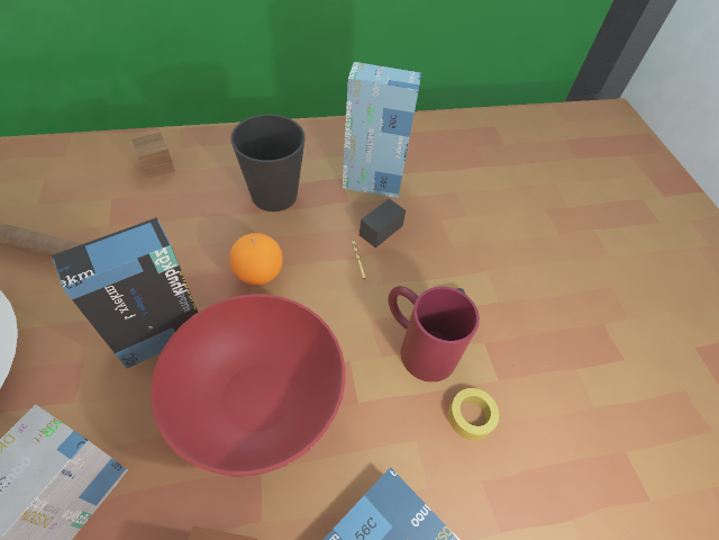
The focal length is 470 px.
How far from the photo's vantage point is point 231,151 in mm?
718

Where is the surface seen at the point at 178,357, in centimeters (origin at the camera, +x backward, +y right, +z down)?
(-47.3, -18.2, 8.7)

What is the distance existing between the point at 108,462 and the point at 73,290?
6.04 inches

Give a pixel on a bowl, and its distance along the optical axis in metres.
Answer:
(247, 385), 0.501 metres

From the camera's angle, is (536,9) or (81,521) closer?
(81,521)

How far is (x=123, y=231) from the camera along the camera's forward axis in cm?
41.7

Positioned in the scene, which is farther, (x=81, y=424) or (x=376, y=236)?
(x=376, y=236)

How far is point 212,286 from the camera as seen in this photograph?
57.5 cm

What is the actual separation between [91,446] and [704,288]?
2.386ft

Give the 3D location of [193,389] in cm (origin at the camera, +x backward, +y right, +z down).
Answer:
(-48.2, -16.9, 12.2)

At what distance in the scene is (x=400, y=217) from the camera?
628 millimetres

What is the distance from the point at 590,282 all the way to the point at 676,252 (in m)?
0.153

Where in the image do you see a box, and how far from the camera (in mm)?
(128,289), 421 mm

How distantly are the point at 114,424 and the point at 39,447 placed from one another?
10.9 centimetres

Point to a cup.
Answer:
(270, 143)

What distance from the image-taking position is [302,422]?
0.474m

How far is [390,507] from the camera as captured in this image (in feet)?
1.377

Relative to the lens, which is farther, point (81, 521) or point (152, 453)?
point (152, 453)

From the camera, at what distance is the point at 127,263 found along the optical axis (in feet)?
1.308

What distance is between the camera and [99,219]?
0.623 metres
